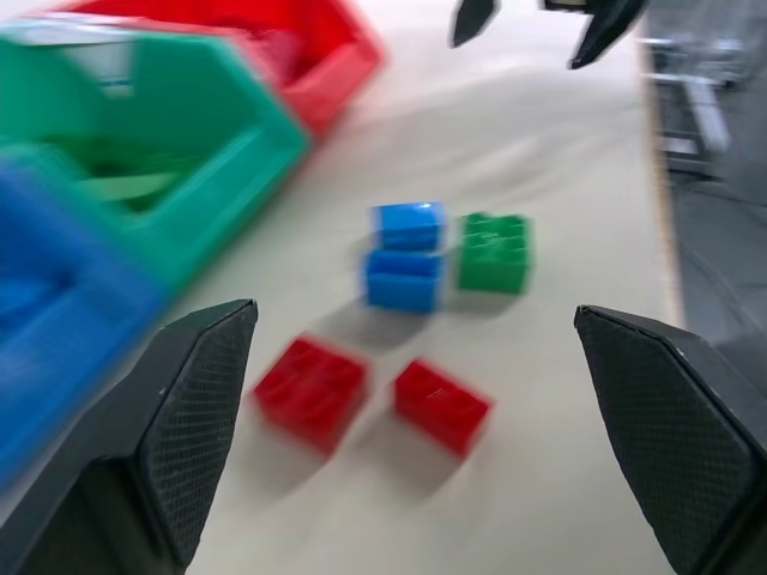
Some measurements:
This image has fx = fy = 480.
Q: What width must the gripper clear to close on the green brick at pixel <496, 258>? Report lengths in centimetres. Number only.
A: 3.1
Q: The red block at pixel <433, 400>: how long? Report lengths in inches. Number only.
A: 1.3
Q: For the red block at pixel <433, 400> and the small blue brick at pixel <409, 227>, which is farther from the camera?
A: small blue brick
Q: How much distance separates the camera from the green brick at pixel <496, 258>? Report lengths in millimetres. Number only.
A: 214
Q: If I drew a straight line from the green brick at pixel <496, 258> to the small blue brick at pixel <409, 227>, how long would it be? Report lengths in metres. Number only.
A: 0.047
